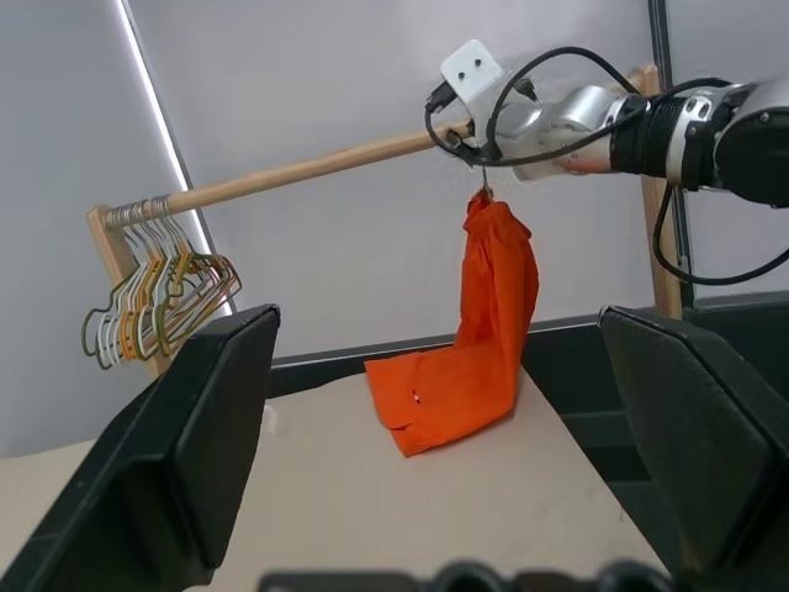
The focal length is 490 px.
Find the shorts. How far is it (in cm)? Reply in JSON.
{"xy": [475, 333], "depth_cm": 68.9}
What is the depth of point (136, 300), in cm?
71.1
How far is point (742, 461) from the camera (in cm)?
6.4
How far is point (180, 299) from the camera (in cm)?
75.2
